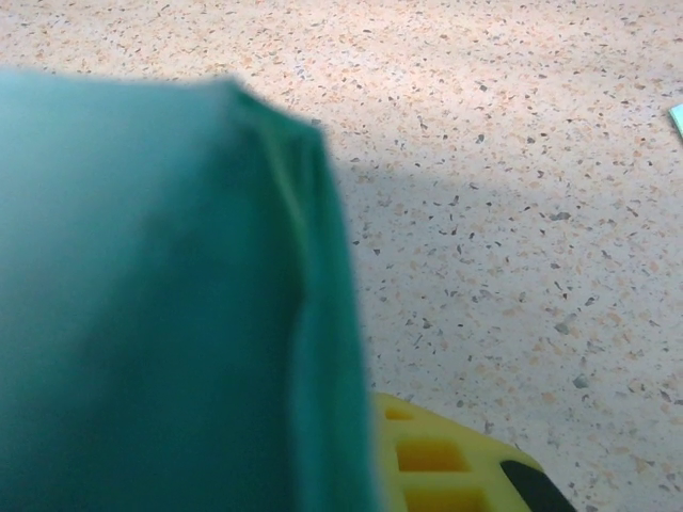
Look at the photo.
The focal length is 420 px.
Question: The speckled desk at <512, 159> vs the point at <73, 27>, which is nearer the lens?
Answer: speckled desk at <512, 159>

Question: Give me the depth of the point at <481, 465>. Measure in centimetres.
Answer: 6.4

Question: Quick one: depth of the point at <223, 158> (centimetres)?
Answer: 17.1

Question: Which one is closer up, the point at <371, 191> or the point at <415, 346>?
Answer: point at <415, 346>

